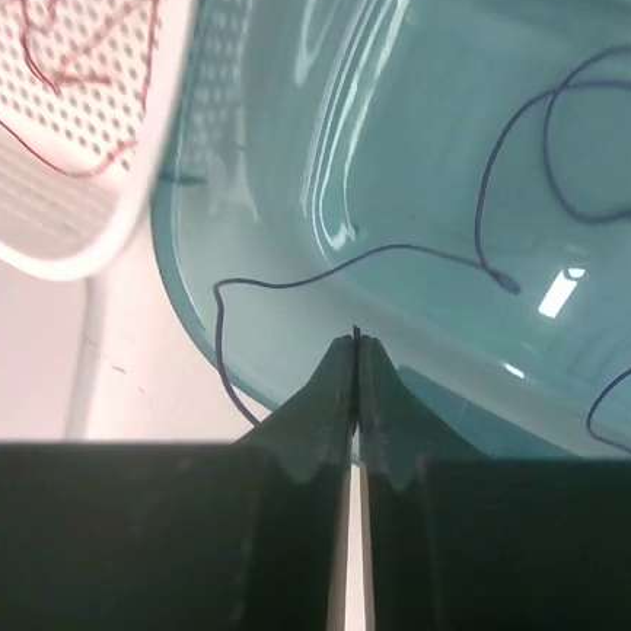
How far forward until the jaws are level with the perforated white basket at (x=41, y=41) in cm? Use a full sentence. Moving straight along its axis, the tool tip reaches the level of the perforated white basket at (x=41, y=41) after 24.7 cm.
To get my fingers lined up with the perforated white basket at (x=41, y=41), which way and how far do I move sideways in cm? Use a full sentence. Seen from the wrist camera, the perforated white basket at (x=41, y=41) is offset from the fingertips by 18.9 cm to the left.
